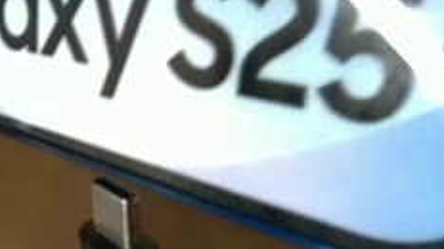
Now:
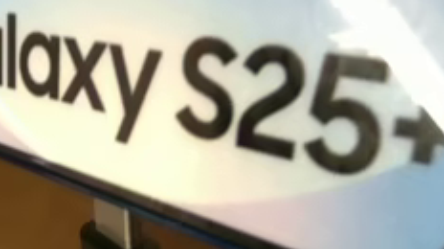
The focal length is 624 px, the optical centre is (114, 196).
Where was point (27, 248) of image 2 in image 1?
[25, 236]
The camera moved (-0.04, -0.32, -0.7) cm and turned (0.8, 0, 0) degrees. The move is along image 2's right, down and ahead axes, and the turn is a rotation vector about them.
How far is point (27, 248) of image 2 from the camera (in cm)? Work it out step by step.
Match in image 1: (25, 236)
Lens distortion: small
Corrected for the turn = (25, 236) rotated by (-0.8, 0, 0) degrees = (25, 245)
Disparity in y = 245 − 248 = -3 px, too small to triangulate
Depth ≈ 59.5 cm
